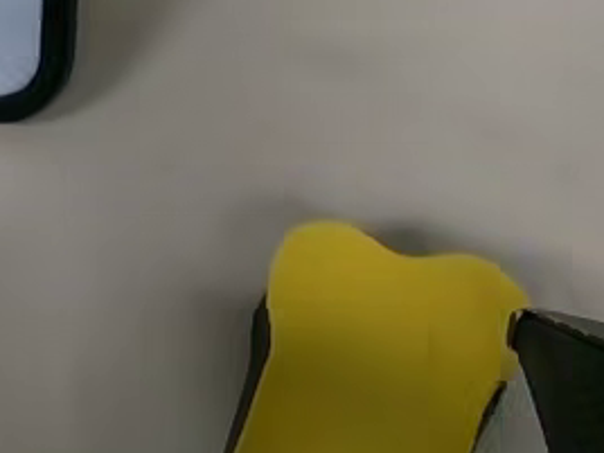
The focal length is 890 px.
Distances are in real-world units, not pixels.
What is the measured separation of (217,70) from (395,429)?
0.205 ft

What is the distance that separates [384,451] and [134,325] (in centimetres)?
4.7

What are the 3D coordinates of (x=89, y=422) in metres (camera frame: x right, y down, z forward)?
(-0.034, 0.031, 0.138)

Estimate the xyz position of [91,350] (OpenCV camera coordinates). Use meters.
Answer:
(-0.034, 0.020, 0.142)

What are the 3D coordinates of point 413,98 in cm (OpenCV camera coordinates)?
(1.7, -2.0, 14.5)

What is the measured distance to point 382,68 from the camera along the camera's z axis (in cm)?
14.4

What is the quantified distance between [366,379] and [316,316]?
0.035ft

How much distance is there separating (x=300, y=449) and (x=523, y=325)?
32mm

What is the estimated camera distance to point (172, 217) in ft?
0.48

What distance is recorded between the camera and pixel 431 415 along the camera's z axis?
0.397 feet

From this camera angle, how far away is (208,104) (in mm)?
145

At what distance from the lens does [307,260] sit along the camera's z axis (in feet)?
0.41

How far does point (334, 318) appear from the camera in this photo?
12.4cm

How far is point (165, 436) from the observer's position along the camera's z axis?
0.14m

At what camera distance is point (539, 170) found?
14.5 centimetres

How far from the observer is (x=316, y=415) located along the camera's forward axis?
12.0 cm

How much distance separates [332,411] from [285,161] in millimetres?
44

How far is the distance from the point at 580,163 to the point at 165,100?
0.212 feet
